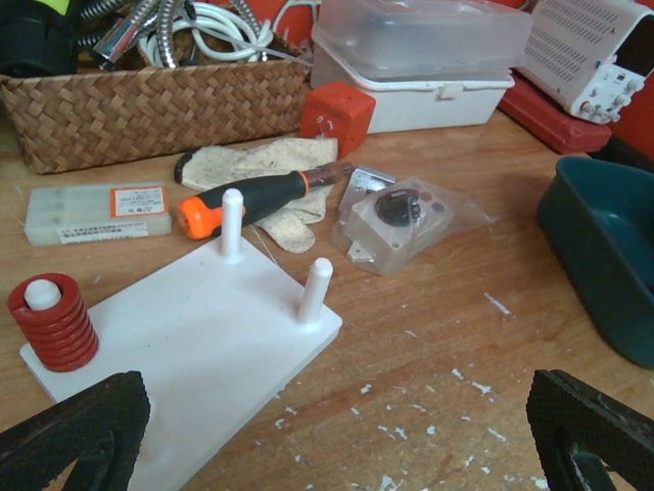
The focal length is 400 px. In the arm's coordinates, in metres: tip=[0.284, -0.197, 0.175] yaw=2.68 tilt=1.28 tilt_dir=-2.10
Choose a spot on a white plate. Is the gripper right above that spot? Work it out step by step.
White plate: pixel (195, 353)
Spot straight below the gripper: below the picture
Offset right in the picture ≈ -0.059 m
Offset up in the picture ≈ 0.089 m
Picture right, in the arm's axes = (cos(yaw), sin(yaw)) = (cos(2.68), sin(2.68)) = (-0.895, 0.445)
Picture up, in the arm's axes = (-sin(yaw), cos(yaw)) = (-0.445, -0.895)
Move = offset right × picture right + offset up × picture up = -0.059 × (-0.895, 0.445) + 0.089 × (-0.445, -0.895) = (0.013, -0.106) m
Target = tip + move = (0.284, -0.197) + (0.013, -0.106) = (0.297, -0.303) m
Length of the move = √(0.013² + (-0.106)²) = 0.107 m
Lined up (within 0.02 m)? 0.107 ≥ 0.02, so no
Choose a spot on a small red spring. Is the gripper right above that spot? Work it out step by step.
Small red spring: pixel (51, 325)
Spot straight below the gripper: below the picture
Offset right in the picture ≈ -0.122 m
Offset up in the picture ≈ 0.069 m
Picture right, in the arm's axes = (cos(yaw), sin(yaw)) = (cos(2.68), sin(2.68)) = (-0.895, 0.445)
Picture up, in the arm's axes = (-sin(yaw), cos(yaw)) = (-0.445, -0.895)
Move = offset right × picture right + offset up × picture up = -0.122 × (-0.895, 0.445) + 0.069 × (-0.445, -0.895) = (0.078, -0.116) m
Target = tip + move = (0.284, -0.197) + (0.078, -0.116) = (0.362, -0.313) m
Length of the move = √(0.078² + (-0.116)²) = 0.140 m
Lined up (within 0.02 m)? 0.140 ≥ 0.02, so no
